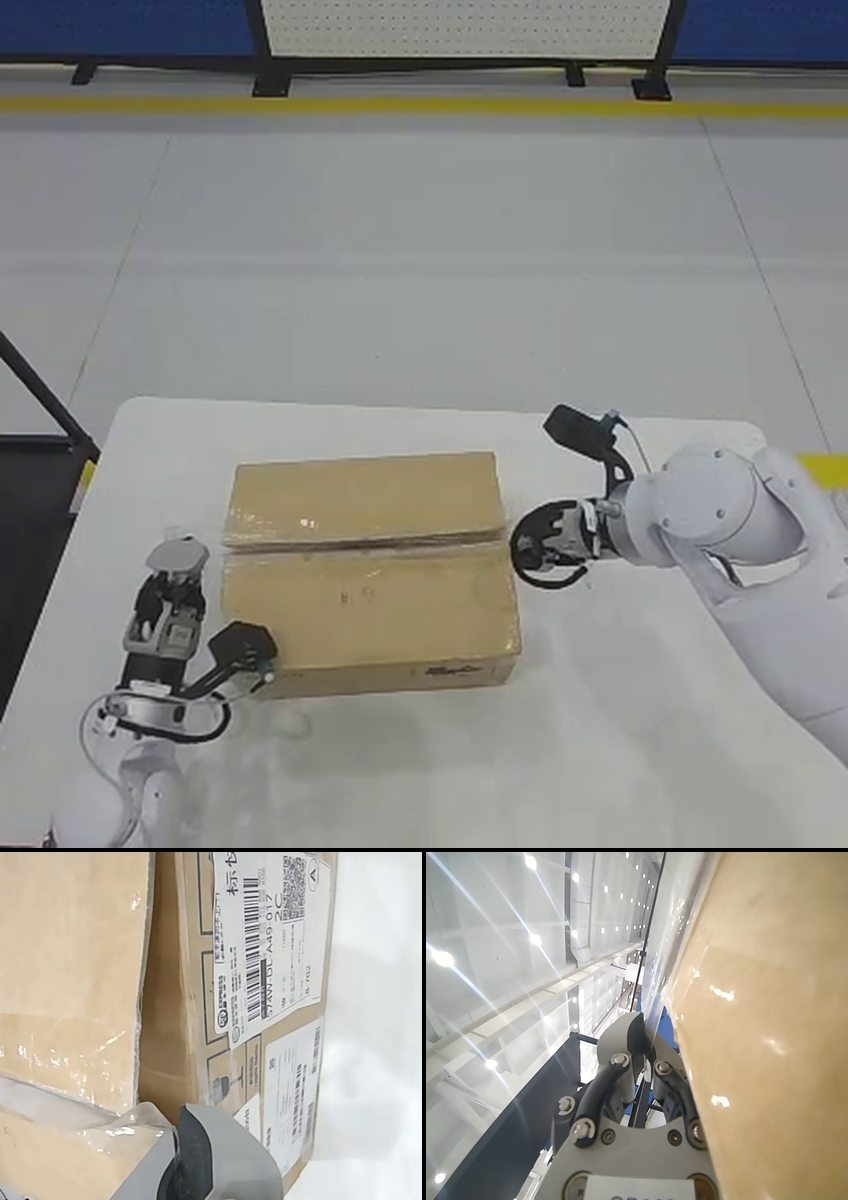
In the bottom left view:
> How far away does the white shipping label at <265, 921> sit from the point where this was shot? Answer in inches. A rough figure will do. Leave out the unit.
7
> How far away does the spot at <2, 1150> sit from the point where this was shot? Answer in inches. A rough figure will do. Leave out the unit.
9
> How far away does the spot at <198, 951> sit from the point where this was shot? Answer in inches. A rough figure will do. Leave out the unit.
5
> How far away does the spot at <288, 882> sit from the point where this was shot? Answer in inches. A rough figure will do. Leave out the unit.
7
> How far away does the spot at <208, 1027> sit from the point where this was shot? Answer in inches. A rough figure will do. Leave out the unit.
6
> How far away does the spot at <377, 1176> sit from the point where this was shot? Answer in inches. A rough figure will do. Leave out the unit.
11
